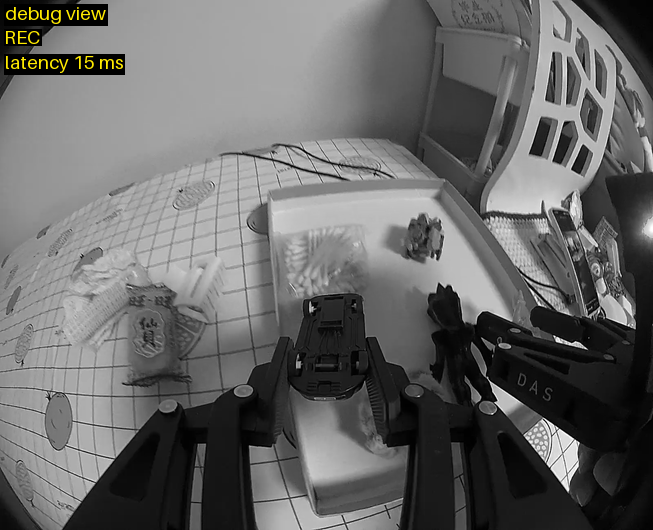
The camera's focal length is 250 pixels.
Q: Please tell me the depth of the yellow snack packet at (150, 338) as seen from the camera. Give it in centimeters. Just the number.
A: 15.1
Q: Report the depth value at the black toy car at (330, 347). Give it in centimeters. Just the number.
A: 11.6
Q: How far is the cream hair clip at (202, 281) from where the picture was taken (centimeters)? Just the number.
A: 18.6
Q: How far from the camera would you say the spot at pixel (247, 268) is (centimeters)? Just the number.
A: 23.4
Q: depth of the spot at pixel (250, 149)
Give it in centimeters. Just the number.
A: 40.2
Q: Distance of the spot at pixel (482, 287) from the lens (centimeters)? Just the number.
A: 22.2
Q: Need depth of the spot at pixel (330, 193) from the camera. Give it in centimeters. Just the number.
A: 27.8
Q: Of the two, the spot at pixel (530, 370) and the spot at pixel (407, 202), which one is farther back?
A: spot at pixel (407, 202)
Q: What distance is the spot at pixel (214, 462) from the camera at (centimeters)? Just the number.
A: 4.6
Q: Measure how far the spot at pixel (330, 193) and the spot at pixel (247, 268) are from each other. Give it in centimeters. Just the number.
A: 12.8
